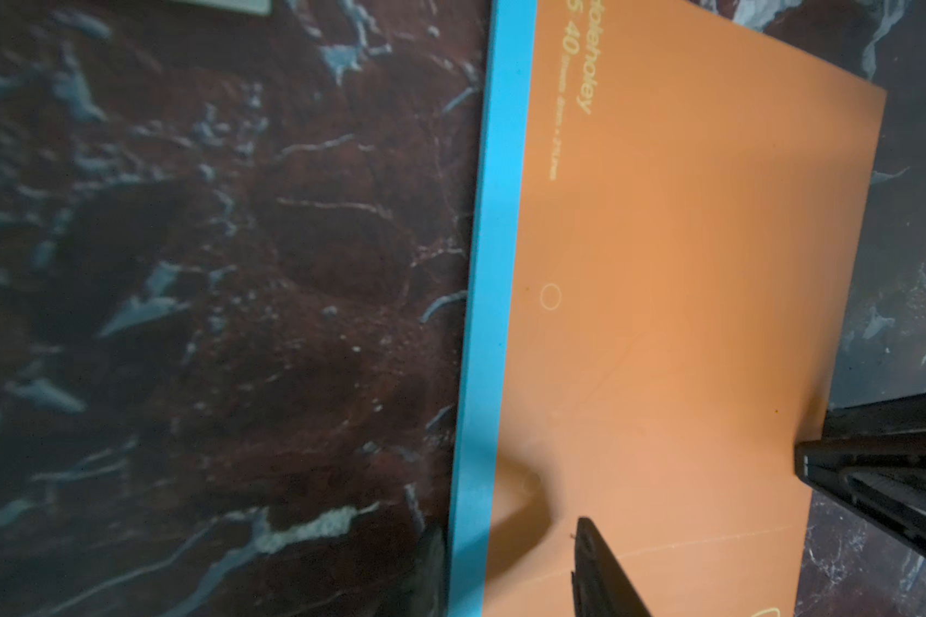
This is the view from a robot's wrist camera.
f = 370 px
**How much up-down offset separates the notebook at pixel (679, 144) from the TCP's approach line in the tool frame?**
up 3.3 inches

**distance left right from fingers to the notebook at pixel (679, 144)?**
right 2.1 inches

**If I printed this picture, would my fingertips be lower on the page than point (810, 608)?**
no

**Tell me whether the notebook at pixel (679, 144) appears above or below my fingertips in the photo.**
above

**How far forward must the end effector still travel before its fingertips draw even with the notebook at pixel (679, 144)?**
approximately 2.4 inches

